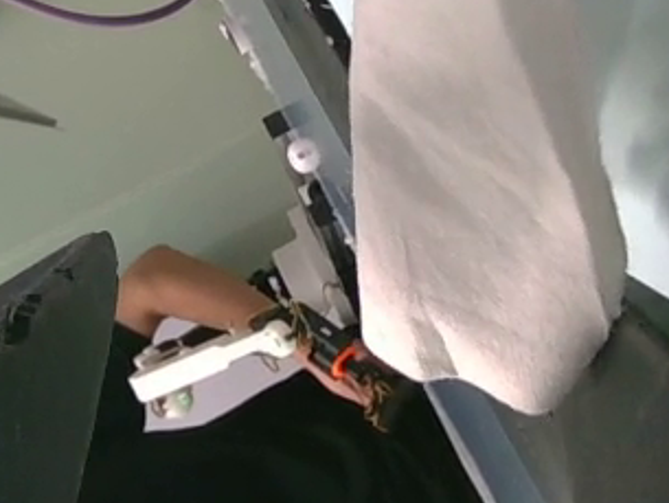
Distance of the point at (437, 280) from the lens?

Close to 11.6 cm.

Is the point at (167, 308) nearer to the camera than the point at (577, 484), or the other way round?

It's the point at (577, 484).

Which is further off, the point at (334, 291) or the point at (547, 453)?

The point at (334, 291) is the farther one.

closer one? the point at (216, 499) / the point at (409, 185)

The point at (409, 185), it seems.

